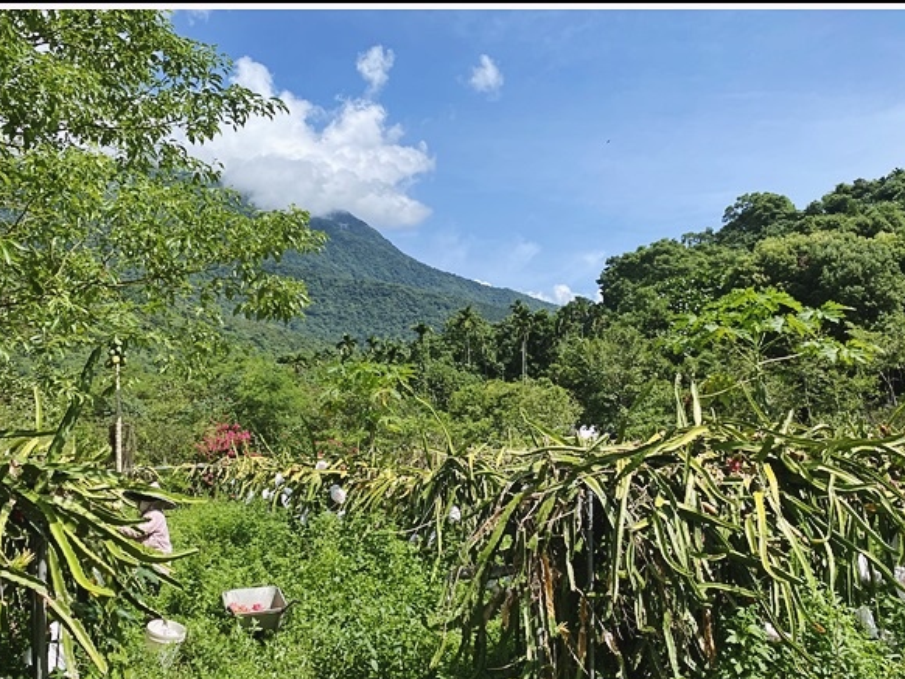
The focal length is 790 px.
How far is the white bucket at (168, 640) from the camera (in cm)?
451.6
